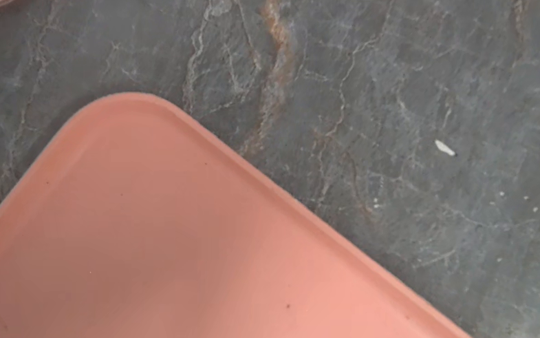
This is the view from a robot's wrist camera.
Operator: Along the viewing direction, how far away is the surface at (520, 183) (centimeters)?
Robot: Approximately 19.9 centimeters.
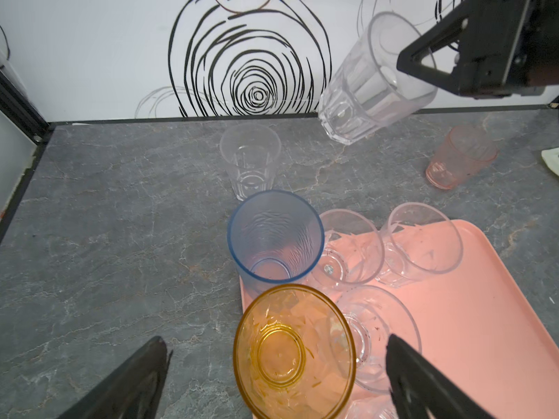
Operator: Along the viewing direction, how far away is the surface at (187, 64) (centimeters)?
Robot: Approximately 43.7 centimeters.
